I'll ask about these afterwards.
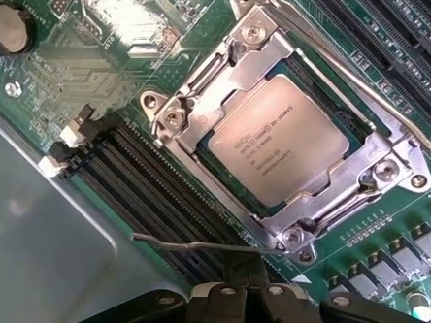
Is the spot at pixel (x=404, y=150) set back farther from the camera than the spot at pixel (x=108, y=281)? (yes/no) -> No
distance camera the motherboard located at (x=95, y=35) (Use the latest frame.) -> Around 6.1 inches
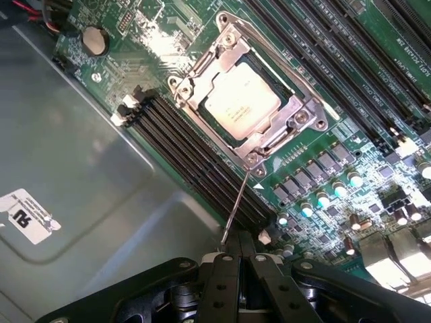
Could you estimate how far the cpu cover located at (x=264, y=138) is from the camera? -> Around 7.3 inches
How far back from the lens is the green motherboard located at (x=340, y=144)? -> Around 6.8 inches
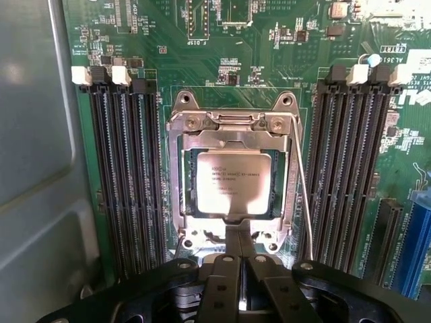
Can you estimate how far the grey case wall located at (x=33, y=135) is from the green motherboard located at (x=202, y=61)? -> Around 3.5 inches
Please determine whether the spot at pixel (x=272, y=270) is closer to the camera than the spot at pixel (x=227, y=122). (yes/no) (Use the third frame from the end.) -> No
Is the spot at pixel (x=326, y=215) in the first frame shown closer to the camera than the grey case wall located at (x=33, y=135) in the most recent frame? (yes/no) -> No
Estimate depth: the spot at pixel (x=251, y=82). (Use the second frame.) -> Around 6.8 inches
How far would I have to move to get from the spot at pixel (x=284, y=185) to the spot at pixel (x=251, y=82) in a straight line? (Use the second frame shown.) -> Around 3.1 inches
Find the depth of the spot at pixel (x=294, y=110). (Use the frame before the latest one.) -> Around 6.7 inches
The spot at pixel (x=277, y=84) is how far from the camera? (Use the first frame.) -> Around 5.3 inches
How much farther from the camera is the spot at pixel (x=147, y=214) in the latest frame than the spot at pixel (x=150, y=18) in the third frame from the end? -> 0.9 inches
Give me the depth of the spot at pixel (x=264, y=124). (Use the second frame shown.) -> Around 7.1 inches
